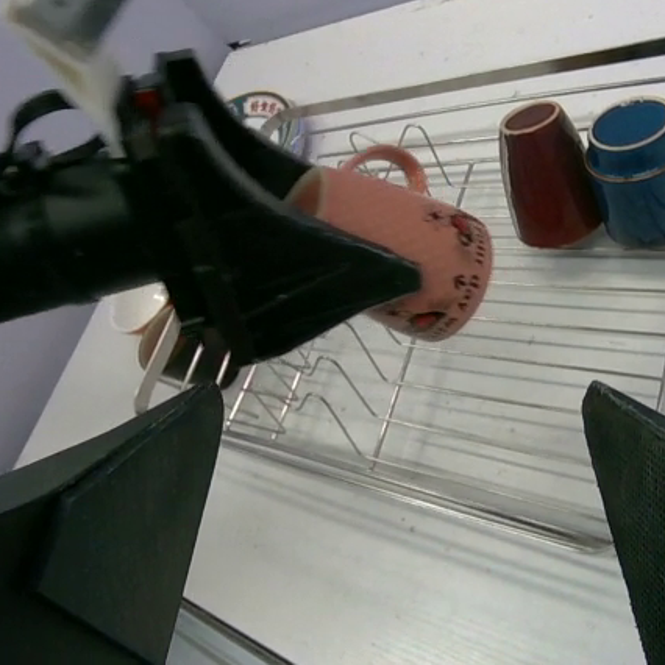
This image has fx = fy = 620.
How far forward of the tool tip is the blue mug, along the tool axis? (in cm) Answer in JSON.
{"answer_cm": 20.5}
Check whether the blue mug lies right of the TCP. Answer in JSON.
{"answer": true}
